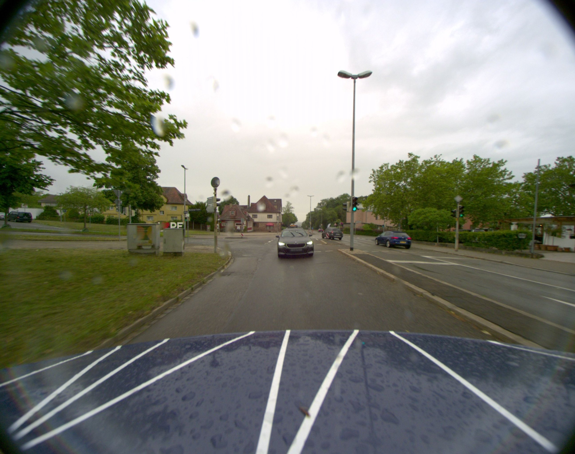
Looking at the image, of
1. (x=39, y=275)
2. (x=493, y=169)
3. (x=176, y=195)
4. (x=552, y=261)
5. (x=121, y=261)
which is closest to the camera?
(x=39, y=275)

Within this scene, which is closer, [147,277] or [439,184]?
[147,277]

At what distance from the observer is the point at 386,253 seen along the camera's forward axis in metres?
13.3

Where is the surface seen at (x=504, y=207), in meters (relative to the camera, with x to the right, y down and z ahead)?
(25.76, -2.60, 24.14)

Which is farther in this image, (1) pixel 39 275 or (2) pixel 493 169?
(2) pixel 493 169

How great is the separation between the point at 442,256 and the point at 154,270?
52.9 ft

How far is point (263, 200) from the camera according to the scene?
64425mm

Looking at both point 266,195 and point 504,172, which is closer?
point 504,172

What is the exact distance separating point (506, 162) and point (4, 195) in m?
51.0

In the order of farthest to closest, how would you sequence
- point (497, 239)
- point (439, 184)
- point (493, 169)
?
point (493, 169) → point (439, 184) → point (497, 239)

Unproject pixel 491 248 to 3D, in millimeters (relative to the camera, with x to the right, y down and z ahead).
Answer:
(13389, 1286, 13302)

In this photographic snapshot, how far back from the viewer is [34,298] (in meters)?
4.07

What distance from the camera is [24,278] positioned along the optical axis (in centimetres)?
500

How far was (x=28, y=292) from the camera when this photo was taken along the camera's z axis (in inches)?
168

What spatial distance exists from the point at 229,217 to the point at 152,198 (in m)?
18.1

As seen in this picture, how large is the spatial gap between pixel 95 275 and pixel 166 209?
5340cm

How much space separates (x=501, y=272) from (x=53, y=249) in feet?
70.3

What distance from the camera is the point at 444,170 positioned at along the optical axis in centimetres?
2487

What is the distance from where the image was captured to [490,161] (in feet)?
87.3

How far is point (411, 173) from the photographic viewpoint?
2717 cm

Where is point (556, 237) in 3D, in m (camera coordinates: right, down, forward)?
(19.97, 0.60, 15.05)

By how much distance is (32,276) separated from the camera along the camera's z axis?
5.22 metres

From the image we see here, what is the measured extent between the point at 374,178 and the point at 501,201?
574 inches
